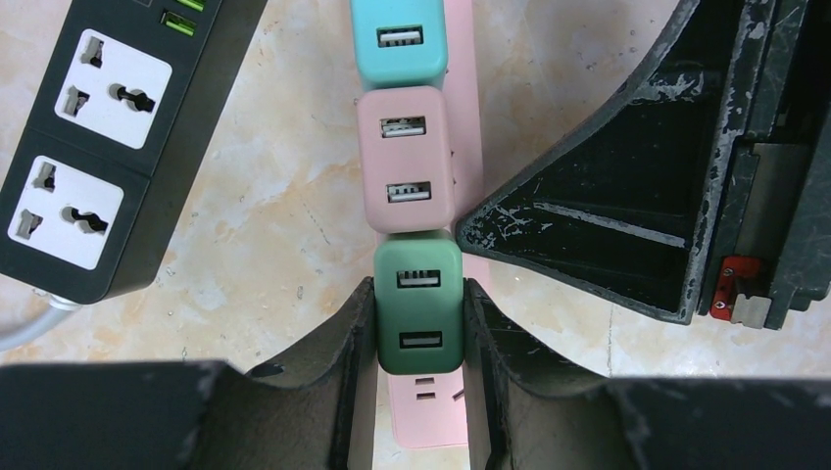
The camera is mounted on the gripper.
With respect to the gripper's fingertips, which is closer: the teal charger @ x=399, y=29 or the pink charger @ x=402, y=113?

the pink charger

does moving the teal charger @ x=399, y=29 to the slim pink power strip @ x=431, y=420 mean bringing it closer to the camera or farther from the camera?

farther

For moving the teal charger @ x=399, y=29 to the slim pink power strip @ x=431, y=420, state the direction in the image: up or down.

down

